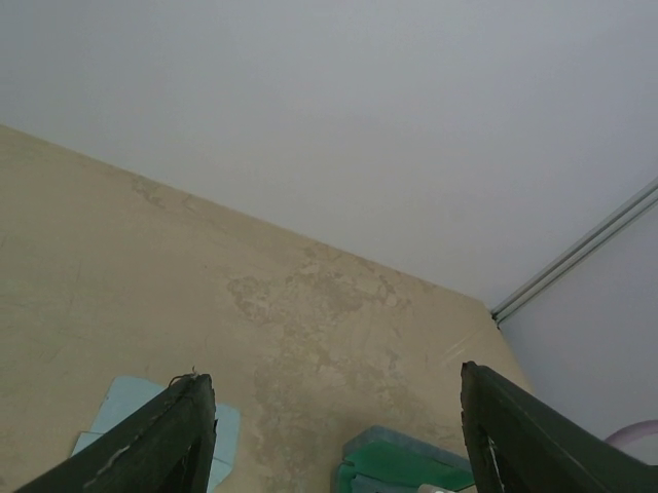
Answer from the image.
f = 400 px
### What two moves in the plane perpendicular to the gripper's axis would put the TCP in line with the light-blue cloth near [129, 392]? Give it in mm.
198 mm left, 221 mm down

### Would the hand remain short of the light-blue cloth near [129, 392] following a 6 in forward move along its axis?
yes

